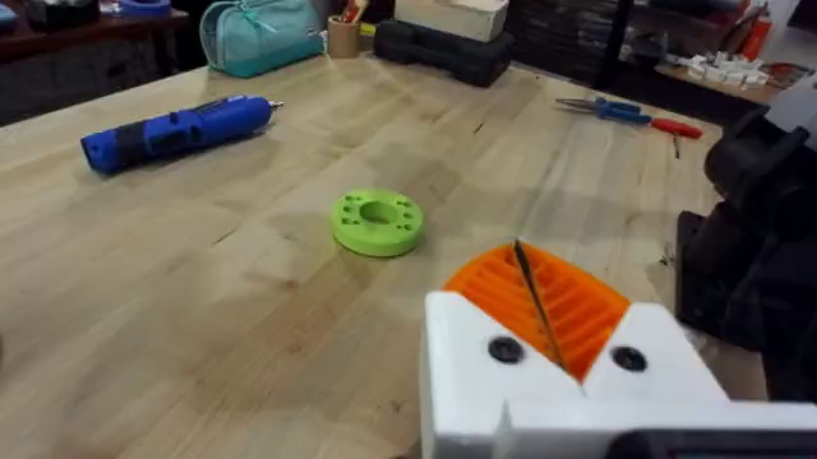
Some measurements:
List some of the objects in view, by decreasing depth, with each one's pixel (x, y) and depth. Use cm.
- brown pen holder: [344, 38], 82.6 cm
- black tool case: [475, 63], 81.1 cm
- blue pliers: [629, 112], 79.3 cm
- teal pencil case: [239, 38], 67.8 cm
- blue electric screwdriver: [215, 123], 51.6 cm
- green round plastic disc: [382, 223], 45.9 cm

